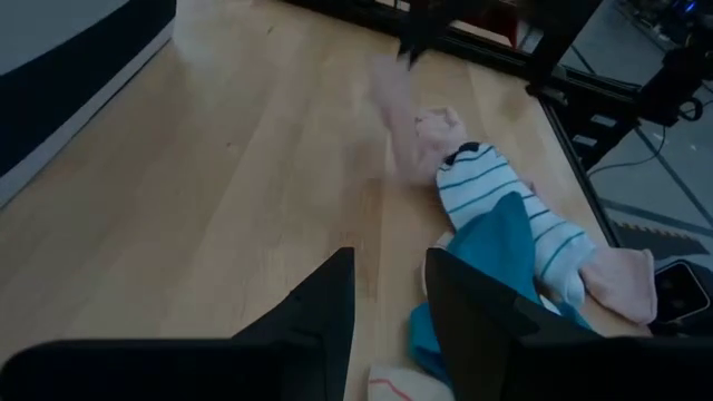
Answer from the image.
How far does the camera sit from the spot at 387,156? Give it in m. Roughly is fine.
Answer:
I'd say 0.37 metres.
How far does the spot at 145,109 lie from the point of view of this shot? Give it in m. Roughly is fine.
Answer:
About 0.32 metres.
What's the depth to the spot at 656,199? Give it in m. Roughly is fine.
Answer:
About 2.10 metres.
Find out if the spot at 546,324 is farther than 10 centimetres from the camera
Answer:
no
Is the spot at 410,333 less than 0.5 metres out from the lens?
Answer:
yes
